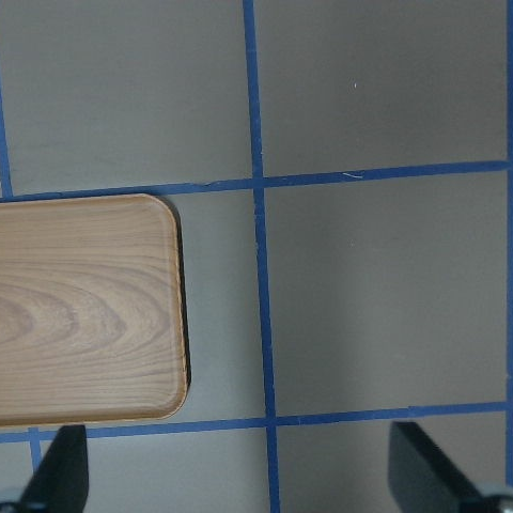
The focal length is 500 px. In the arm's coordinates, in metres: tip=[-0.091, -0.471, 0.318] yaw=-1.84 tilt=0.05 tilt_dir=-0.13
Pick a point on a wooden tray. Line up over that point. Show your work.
Wooden tray: pixel (30, 312)
Spot straight below the gripper: (214, 294)
Error right in the image ≈ -0.183 m
Error up in the image ≈ -0.014 m
Image right, in the arm's axes = (cos(yaw), sin(yaw)) = (cos(-1.84), sin(-1.84)) = (-0.266, -0.964)
Image up, in the arm's axes = (-sin(yaw), cos(yaw)) = (0.964, -0.266)
Move = error right × image right + error up × image up = -0.183 × (-0.266, -0.964) + (-0.014) × (0.964, -0.266) = (0.035, 0.180) m
Goal = tip + move = (-0.091, -0.471) + (0.035, 0.180) = (-0.056, -0.291) m
Distance to move = √(0.035² + 0.180²) = 0.183 m
Lined up already (within 0.02 m)? 0.183 ≥ 0.02, so no
